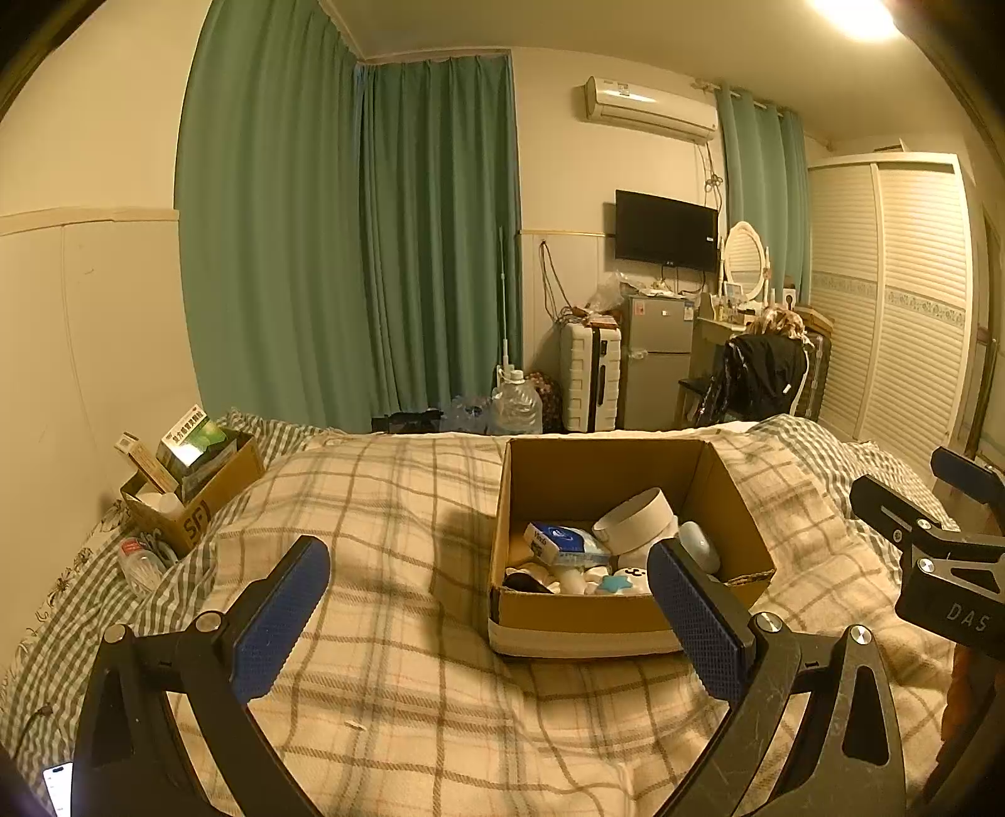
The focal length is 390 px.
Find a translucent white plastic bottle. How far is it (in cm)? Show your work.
Location: (514, 401)
Endpoints: (491, 402), (541, 402)
Span in the image = 541 - 491 = 50 px
Real span ~ 23.7 cm
Depth = focal length * real span / span in the image = 390 * 23.7 / 50 = 184.9 cm
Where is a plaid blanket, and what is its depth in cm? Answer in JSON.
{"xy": [392, 710], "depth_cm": 19.0}
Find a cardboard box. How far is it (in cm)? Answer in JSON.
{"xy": [563, 481], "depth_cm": 39.9}
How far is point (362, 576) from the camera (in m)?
0.290
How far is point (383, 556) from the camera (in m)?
0.311
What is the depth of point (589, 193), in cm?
195.3
